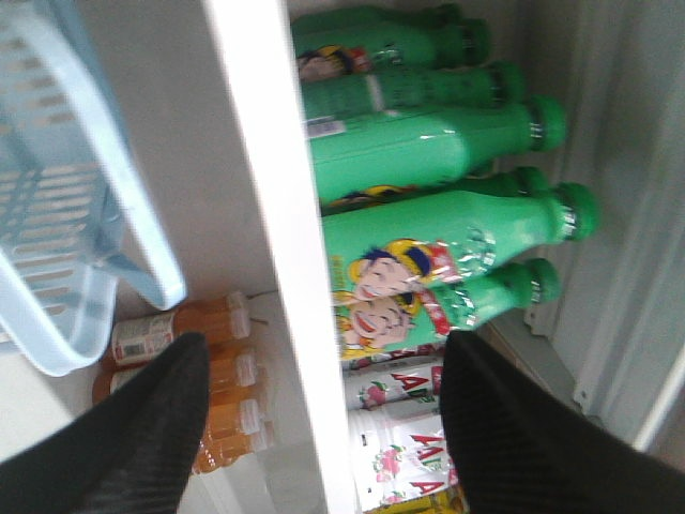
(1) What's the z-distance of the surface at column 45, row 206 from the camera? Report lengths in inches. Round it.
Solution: 17 in
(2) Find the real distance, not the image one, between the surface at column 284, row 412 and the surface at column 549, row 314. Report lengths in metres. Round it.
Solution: 0.35 m
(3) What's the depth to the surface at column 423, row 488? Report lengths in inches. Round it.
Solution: 26 in
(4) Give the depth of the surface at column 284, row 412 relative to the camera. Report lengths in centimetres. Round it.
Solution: 69 cm
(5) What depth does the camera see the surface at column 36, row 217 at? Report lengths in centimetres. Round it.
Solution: 41 cm
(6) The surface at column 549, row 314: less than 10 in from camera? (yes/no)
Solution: no
